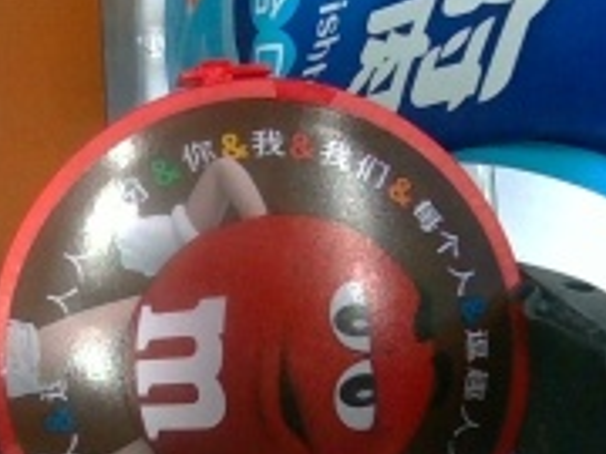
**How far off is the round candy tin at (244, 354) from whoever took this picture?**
Approx. 0.086 metres

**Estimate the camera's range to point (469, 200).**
Approx. 0.092 metres

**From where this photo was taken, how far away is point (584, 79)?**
Approx. 0.105 metres

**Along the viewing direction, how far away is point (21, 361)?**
Approx. 0.080 metres

